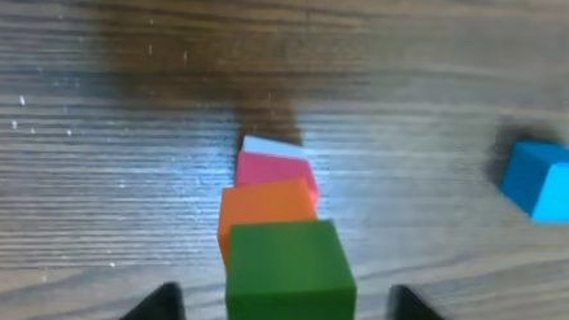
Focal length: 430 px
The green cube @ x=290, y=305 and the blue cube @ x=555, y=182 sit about 0.139 metres from each other.
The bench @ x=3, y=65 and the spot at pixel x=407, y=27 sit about 0.155 metres from each other.
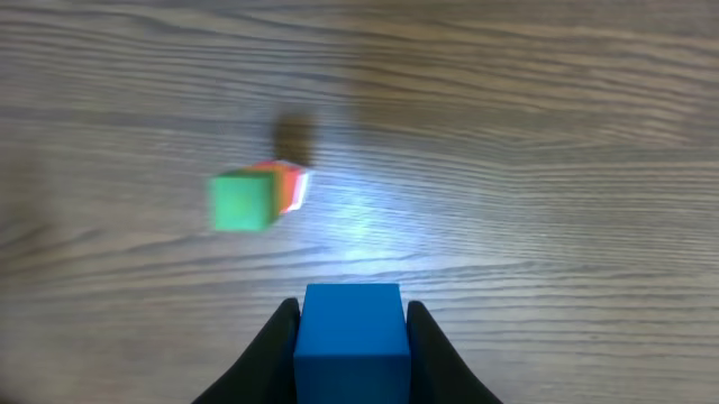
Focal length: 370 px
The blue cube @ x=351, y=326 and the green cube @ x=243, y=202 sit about 0.109 metres from each other.
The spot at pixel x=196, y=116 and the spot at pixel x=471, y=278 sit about 0.240 metres from each other.
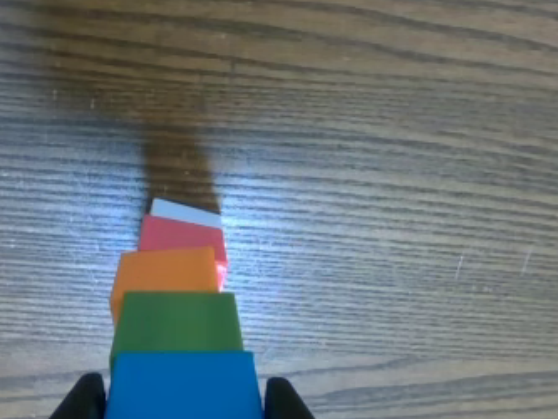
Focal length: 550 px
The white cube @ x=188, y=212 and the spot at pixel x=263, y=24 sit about 0.069 metres from each other.
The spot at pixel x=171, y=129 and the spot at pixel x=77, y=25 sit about 0.046 metres from each other.
